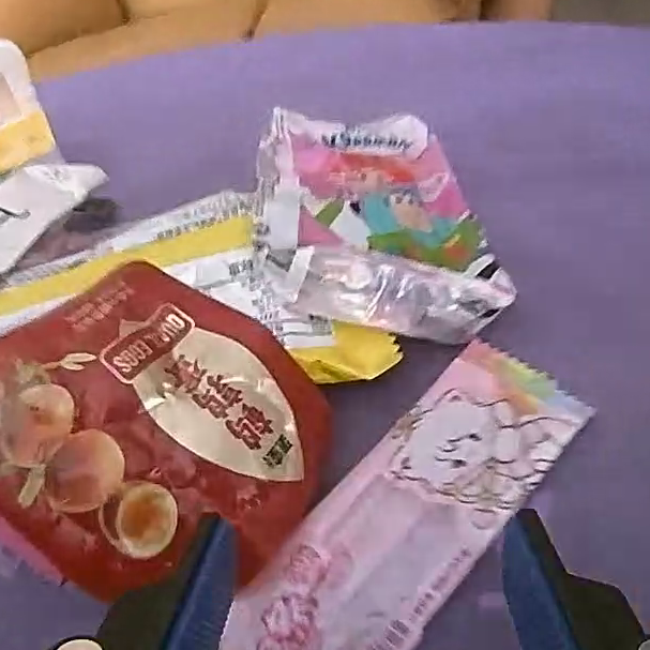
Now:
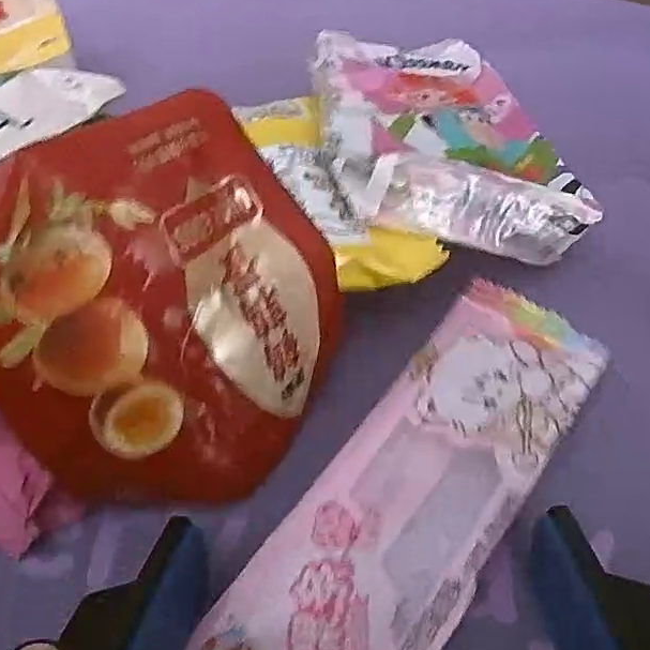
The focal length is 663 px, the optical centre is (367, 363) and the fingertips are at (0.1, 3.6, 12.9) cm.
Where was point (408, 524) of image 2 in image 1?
[372, 570]
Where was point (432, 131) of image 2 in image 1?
[358, 217]
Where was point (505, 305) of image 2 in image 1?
[493, 364]
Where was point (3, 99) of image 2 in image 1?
[3, 195]
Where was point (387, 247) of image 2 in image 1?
[344, 345]
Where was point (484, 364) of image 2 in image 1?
[460, 427]
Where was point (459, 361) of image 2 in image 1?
[437, 423]
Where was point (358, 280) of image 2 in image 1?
[321, 376]
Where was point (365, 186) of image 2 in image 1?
[284, 277]
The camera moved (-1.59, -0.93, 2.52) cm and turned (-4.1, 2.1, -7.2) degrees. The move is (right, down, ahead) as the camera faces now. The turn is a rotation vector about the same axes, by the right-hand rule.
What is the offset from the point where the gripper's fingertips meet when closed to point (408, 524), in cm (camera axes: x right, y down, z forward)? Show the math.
Same point in image 1: (372, 570)
Lens distortion: small
Corrected for the turn = (372, 570) rotated by (4.1, -2.1, 7.2) degrees = (325, 517)
Parallax in x = 325 - 408 = -83 px
Pixels from centre = 325 - 367 = -42 px
Depth = (focal length * move right - pixels from centre * move ahead) / parallax = (663 * (-1.59) - (-42) * 2.52) / (-83) = (-1054.17 - (-105.84)) / (-83) = -948.33 / (-83) = 11.4 cm
Right of the camera = (x - centre x) * depth / focal length = (408 - 367) * 11.4 / 663 = 0.7 cm
Down from the camera = (y - centre y) * depth / focal length = (524 - 363) * 11.4 / 663 = 2.8 cm
From the fingertips = (right, down, depth) - fingertips = (0.7, 2.8, 11.4) - (0.1, 3.6, 12.9) = (0.6, -0.8, -1.5) cm
Between the fingers? maybe
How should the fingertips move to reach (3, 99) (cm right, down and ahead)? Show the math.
Same point in image 1: (3, 195)
Lens distortion: too large to triangulate
Depth by eye ~ 14.6 cm
Right of the camera ~ -9.6 cm
Down from the camera ~ -7.0 cm
From the fingertips = (right, down, depth) - fingertips = (-9.6, -7.0, 14.6) - (0.1, 3.6, 12.9) = (-9.7, -10.6, 1.7) cm
Between the fingers? no
